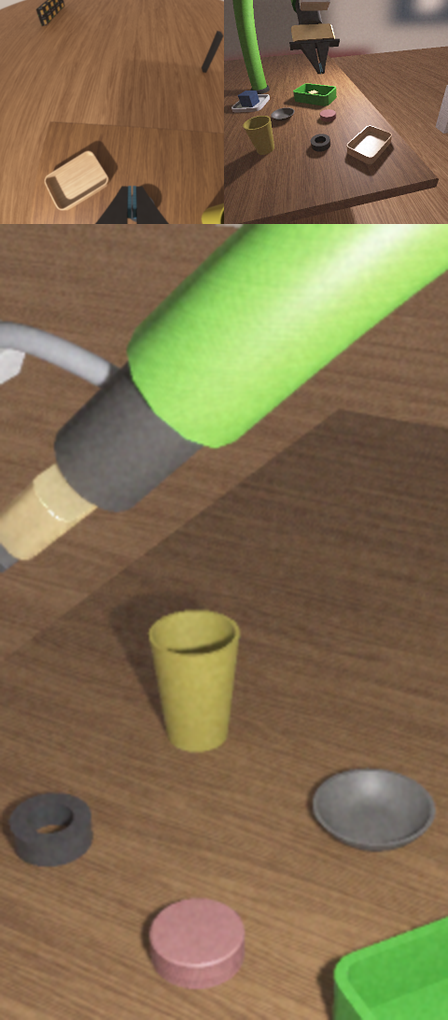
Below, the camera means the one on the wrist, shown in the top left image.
- Relative to the hand, does the tray at [76, 181] fall on the left or right?
- To line up with the tray at [76, 181], the gripper must shift left.
